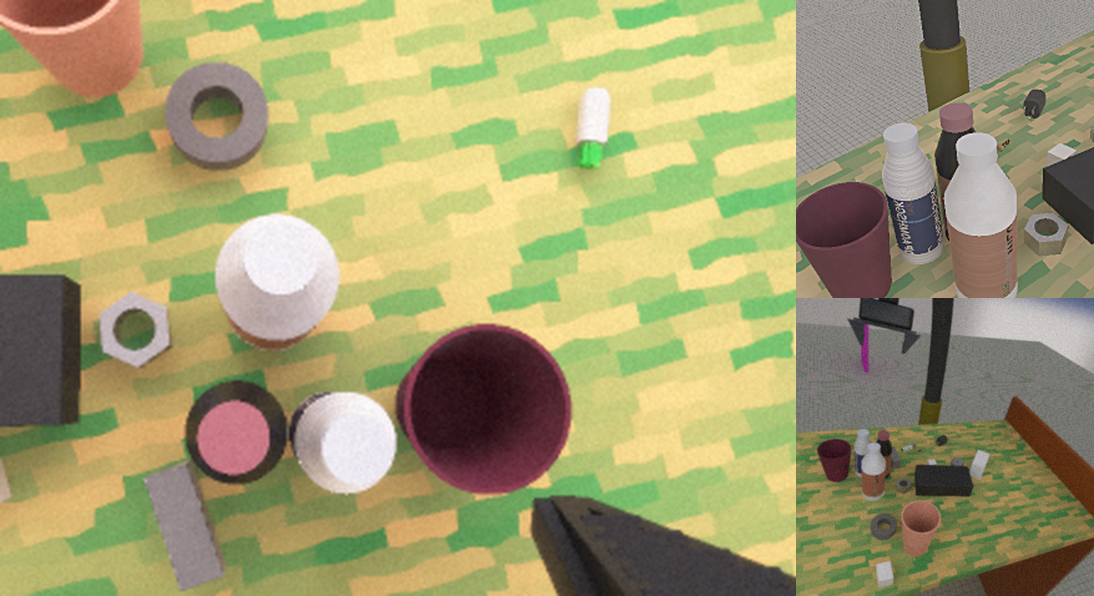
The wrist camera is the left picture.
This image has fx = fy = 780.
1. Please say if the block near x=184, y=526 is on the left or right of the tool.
left
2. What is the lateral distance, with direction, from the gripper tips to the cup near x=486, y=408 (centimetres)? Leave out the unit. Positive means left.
-11.5
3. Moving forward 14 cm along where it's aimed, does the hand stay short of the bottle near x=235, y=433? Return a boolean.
True
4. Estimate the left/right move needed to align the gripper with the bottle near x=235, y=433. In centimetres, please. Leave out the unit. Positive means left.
2.3
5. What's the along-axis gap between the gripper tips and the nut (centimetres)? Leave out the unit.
33.4
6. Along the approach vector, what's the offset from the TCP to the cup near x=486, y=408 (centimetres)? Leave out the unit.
34.2
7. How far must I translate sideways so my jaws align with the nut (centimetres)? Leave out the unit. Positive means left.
10.7
